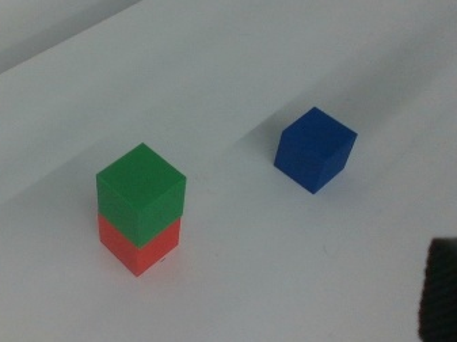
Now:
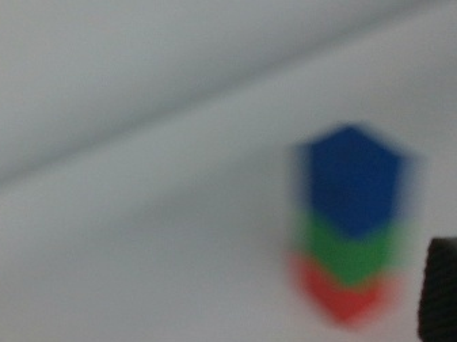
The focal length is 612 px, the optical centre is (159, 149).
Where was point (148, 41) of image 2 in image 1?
out of view
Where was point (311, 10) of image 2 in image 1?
out of view
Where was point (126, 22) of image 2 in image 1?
out of view
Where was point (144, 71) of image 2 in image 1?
out of view
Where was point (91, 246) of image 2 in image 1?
out of view
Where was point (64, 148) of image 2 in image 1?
out of view
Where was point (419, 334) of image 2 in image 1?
on the gripper
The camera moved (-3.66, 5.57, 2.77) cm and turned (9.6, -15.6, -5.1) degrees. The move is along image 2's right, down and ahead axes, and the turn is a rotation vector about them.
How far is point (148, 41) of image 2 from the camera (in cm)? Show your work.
Same point in image 1: out of view, so can't triangulate
Depth by eye ~ 64.4 cm
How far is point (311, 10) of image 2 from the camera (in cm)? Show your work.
Same point in image 1: out of view, so can't triangulate
Depth by eye ~ 71.8 cm
